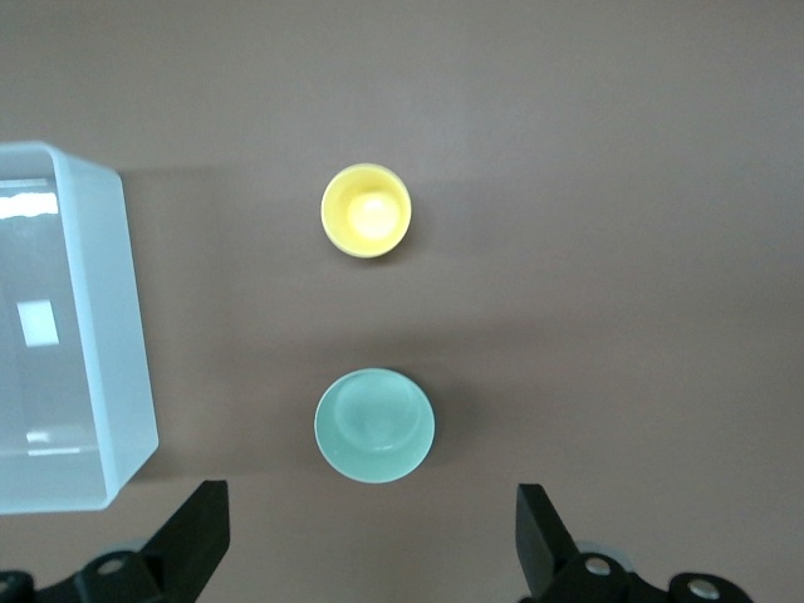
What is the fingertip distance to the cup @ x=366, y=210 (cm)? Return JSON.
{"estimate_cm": 36.2}
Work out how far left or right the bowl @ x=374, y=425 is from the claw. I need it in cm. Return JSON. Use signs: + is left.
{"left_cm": 2.4}
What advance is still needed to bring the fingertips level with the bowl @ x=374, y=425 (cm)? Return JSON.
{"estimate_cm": 36.2}
